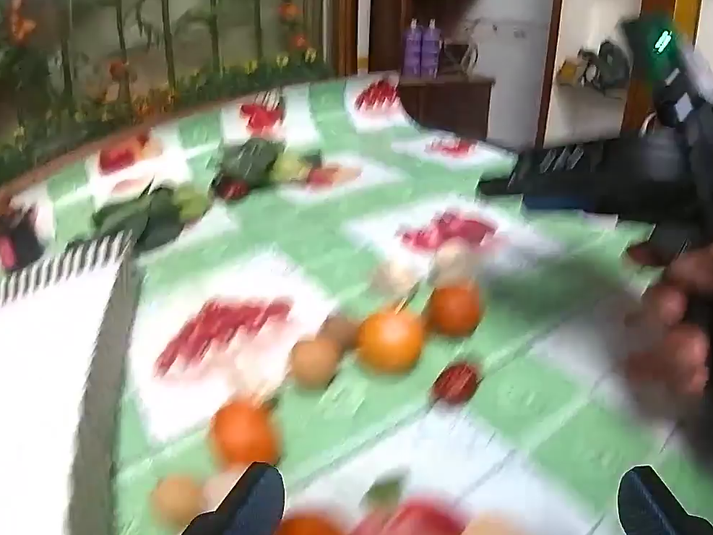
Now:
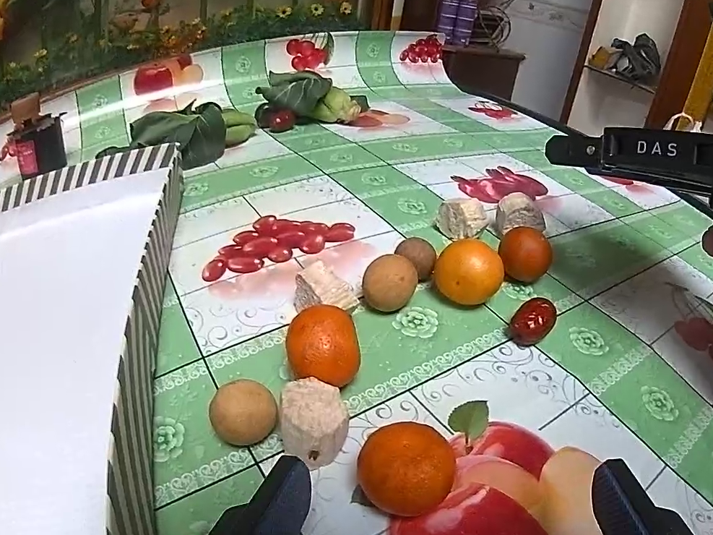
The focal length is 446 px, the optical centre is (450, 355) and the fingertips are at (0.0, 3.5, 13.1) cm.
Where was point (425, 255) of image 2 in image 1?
[345, 329]
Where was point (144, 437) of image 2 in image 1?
[99, 528]
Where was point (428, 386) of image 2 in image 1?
[347, 464]
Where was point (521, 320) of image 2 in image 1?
[441, 386]
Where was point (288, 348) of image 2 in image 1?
[210, 434]
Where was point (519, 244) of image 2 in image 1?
[445, 301]
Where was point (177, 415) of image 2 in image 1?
[131, 505]
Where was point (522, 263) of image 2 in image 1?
[448, 322]
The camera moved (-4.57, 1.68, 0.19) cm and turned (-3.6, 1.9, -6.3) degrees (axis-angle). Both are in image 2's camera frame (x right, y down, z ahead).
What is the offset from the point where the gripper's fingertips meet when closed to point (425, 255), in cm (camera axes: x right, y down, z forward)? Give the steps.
Same point in image 1: (345, 329)
Lens distortion: small
With the camera's turn undone = (345, 329) rotated by (3.6, -1.9, 6.3) degrees = (334, 288)
Shift in x = 334 − 425 = -91 px
Pixels from centre = 334 − 450 = -116 px
Depth = (focal length × move right − pixels from centre × move ahead) / shift = (446 × (-4.57) − (-116) × 0.19) / (-91) = (-2038.22 − (-22.04)) / (-91) = -2016.18 / (-91) = 22.2 cm
Right of the camera = (x − centre x) × depth / focal length = (425 − 450) × 22.2 / 446 = -1.2 cm
Down from the camera = (y − centre y) × depth / focal length = (255 − 355) × 22.2 / 446 = -5.0 cm
From the fingertips = (right, down, depth) − fingertips = (-1.2, -5.0, 22.2) − (0.0, 3.5, 13.1) = (-1.2, -8.5, 9.1) cm
Is that point where the fingertips would close? no
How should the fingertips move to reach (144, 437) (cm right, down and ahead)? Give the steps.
Same point in image 1: (99, 528)
Lens distortion: too large to triangulate
Estimated depth ≈ 12.5 cm
Right of the camera ≈ -10.5 cm
Down from the camera ≈ 2.8 cm
From the fingertips = (right, down, depth) − fingertips = (-10.5, 2.8, 12.5) − (0.0, 3.5, 13.1) = (-10.5, -0.7, -0.6) cm
Is that point where the fingertips would close? no
